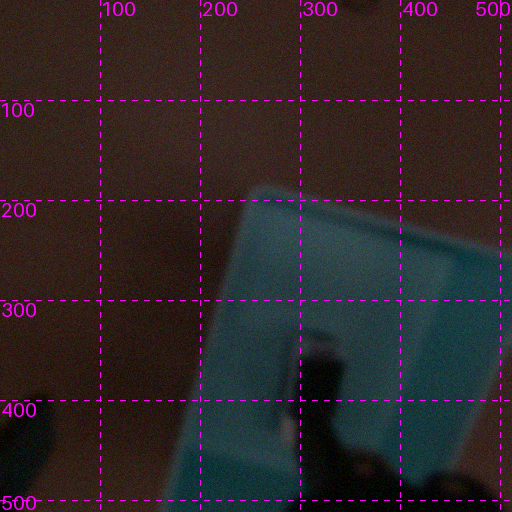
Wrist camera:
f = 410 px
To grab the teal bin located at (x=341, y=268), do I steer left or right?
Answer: Right.
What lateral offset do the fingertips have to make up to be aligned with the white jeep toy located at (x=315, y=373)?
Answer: Right: 11.7 cm.
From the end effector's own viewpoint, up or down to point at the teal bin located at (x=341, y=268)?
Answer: Up.
